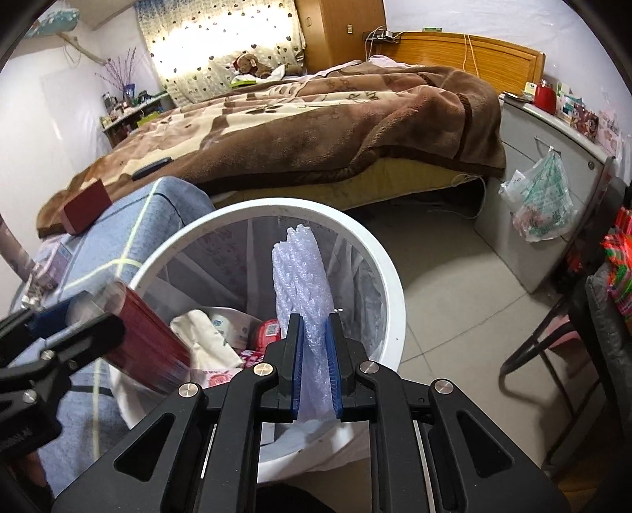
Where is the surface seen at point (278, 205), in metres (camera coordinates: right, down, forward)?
(-0.030, -0.055, 0.228)

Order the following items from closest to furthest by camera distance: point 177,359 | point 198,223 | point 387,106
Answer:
point 177,359
point 198,223
point 387,106

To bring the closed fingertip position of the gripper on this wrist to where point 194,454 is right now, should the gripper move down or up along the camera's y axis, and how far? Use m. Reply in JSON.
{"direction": "down", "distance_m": 0.017}

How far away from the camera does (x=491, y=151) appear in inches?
21.42

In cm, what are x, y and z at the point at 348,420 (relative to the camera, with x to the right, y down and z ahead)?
(1.2, 5.1, 6.6)

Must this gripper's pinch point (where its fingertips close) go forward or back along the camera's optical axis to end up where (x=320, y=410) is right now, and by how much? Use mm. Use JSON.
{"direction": "back", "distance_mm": 26}

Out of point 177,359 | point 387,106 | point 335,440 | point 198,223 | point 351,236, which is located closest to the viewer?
point 335,440

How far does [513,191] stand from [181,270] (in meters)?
0.808

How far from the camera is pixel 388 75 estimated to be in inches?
27.29

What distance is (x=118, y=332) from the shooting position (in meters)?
0.091

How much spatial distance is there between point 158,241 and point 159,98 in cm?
225.3

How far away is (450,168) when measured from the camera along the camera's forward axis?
603 millimetres

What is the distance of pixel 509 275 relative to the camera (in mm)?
659

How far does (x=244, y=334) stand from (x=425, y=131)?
642 millimetres

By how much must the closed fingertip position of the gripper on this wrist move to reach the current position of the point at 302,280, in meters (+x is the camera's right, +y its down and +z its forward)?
(-0.005, -0.027, 0.002)

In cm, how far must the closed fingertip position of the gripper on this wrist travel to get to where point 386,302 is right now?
5.0

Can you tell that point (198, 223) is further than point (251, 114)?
No

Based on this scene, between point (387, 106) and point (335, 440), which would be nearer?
point (335, 440)

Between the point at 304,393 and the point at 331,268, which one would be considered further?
the point at 331,268

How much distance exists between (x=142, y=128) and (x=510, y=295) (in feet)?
6.759

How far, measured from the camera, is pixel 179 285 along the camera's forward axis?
235 mm

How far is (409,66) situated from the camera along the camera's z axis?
3.231ft

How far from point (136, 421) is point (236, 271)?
20.3cm

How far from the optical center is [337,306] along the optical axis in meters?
0.255

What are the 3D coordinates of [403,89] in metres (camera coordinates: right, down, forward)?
(0.329, -0.609, 0.654)

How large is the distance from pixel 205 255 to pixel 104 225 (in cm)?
24.7

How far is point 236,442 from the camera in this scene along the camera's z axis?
0.046 m
